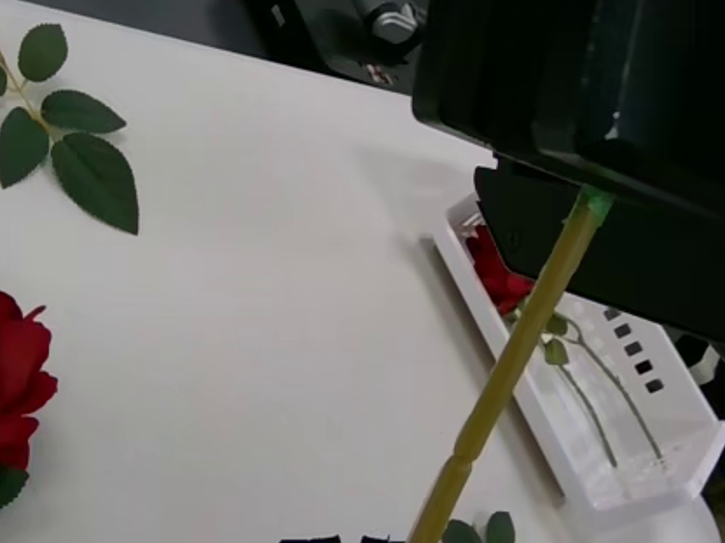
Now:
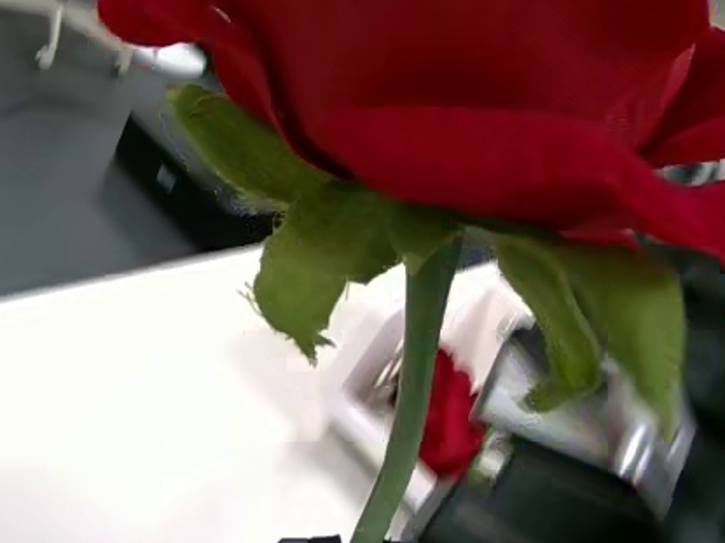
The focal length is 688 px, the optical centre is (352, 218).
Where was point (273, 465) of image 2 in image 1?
[382, 244]
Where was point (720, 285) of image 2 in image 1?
out of view
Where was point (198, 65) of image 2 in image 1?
out of view
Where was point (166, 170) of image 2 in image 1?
[279, 10]
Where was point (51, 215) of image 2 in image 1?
[171, 12]
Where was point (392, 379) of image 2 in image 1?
[474, 227]
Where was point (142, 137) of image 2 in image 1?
out of view
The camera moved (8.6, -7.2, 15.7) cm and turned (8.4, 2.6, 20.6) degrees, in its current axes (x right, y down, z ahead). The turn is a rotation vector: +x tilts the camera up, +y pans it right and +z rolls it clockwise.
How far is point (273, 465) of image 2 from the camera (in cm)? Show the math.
In image 1: (382, 244)
Lens distortion: small
Without the rotation = (382, 244) rotated by (-8.4, -2.6, -20.6) degrees = (377, 337)
Parallax in y = 337 - 465 = -128 px
Pixels from centre = 337 - 218 = 119 px
Depth = (focal length · move down - pixels from centre · move ahead) / parallax = (688 · (-7.2) - 119 · 15.7) / (-128) = (-4953.6 - 1868.3) / (-128) = -6821.9 / (-128) = 53.3 cm
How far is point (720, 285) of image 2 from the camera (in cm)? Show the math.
In image 1: out of view, so can't triangulate
Depth ≈ 23.9 cm
